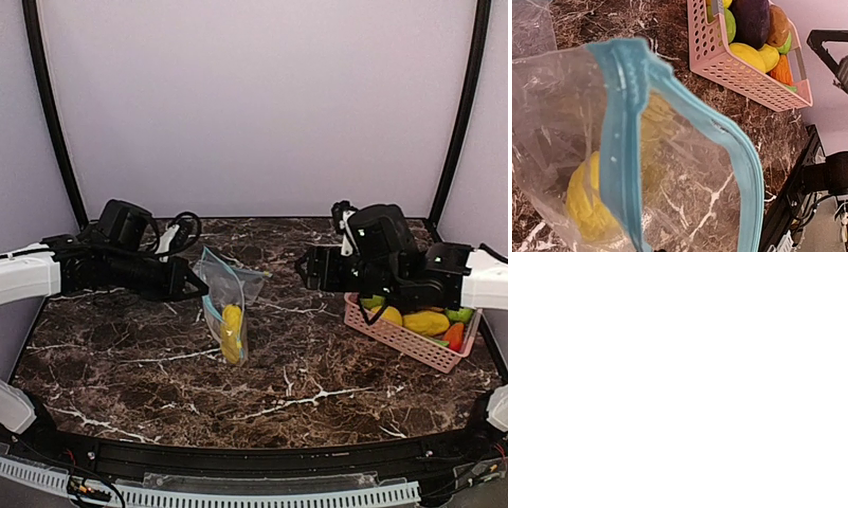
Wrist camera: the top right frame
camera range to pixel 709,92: 0.43m
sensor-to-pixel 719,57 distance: 0.36m
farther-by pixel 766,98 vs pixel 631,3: 0.14m
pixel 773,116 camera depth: 0.56m
